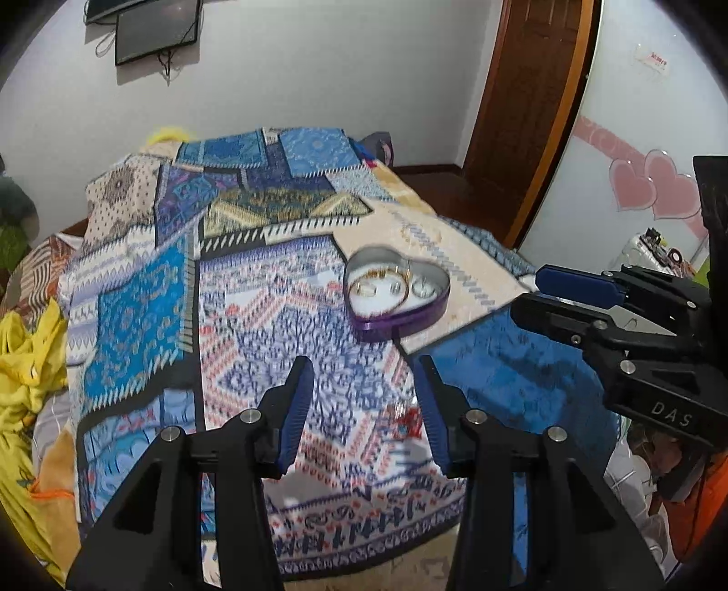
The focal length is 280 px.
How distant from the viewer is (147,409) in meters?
0.147

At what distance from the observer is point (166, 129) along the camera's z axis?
2.965 feet

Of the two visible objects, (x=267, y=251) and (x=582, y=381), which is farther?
(x=267, y=251)

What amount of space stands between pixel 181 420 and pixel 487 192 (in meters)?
2.203

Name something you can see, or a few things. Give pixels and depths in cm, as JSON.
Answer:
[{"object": "wooden door", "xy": [523, 113], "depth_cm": 133.8}, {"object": "purple heart-shaped tin", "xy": [396, 291], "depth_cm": 25.6}, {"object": "patchwork bedspread", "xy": [255, 282], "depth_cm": 28.3}, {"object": "small trinket", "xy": [408, 416], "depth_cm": 19.1}]

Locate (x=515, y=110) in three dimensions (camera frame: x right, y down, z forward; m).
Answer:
(1.016, -1.233, 1.381)

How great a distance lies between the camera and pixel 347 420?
189 millimetres

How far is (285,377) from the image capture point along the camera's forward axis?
0.695 feet

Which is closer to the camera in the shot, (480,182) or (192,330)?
(192,330)

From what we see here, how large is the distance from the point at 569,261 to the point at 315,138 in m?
1.112

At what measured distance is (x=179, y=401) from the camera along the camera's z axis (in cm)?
16.0

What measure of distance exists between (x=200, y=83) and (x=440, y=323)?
1.419 m

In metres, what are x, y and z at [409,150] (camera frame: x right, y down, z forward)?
(0.315, -1.013, 1.785)

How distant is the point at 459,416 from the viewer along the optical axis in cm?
7.8

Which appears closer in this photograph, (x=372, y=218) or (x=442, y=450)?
(x=442, y=450)

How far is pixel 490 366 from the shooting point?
21.7 cm

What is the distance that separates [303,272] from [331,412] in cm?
16.2

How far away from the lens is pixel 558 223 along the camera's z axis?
981 mm
